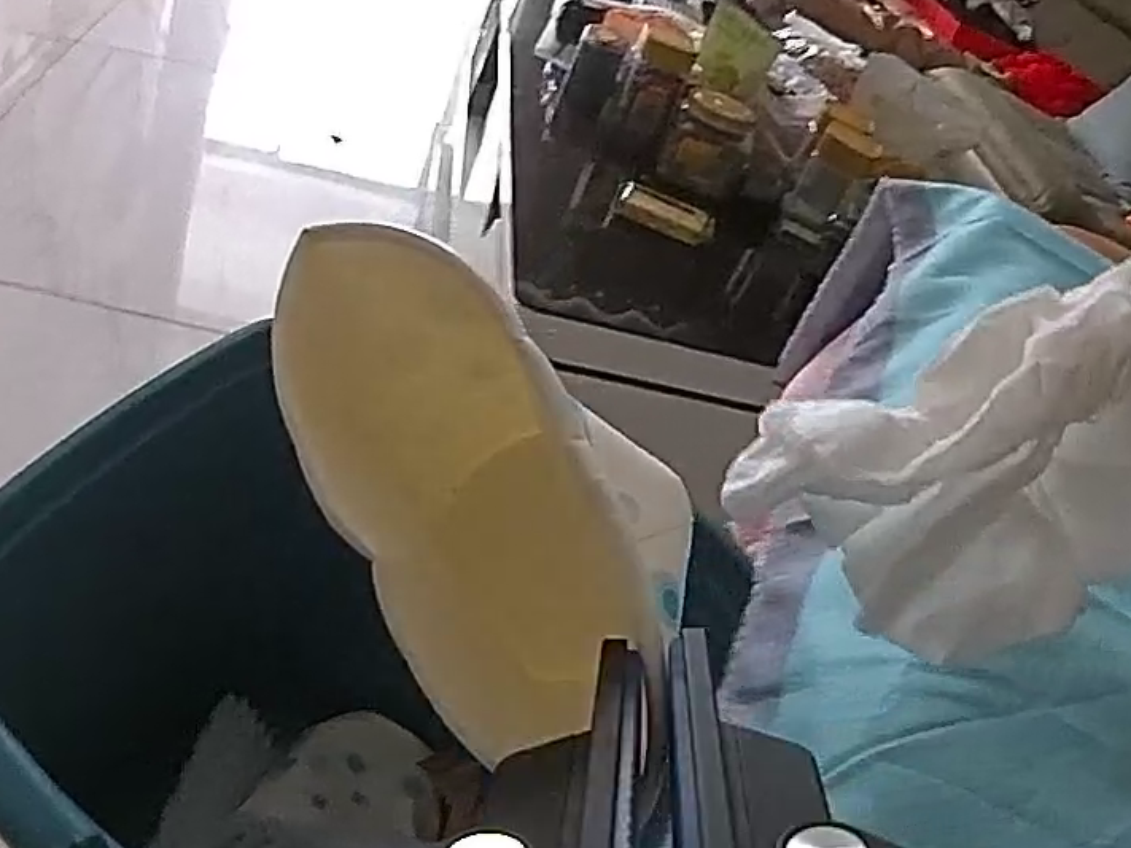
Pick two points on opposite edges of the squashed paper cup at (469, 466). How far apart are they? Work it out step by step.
True size ≈ 3.5 cm
Edge pixels: (344, 537), (579, 406)
Size in pixels = sqrt((579 - 344)^2 + (537 - 406)^2) = 269 px
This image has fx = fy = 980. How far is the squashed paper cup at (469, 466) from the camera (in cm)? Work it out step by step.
Distance from the camera = focal length * true size / size in pixels = 980 * 3.5 / 269 = 12.8 cm
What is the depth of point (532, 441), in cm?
12.0
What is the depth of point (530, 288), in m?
0.809
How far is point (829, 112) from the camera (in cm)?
104.8
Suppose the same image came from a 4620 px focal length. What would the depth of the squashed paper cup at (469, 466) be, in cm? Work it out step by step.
Distance from the camera = focal length * true size / size in pixels = 4620 * 3.5 / 269 = 60.1 cm
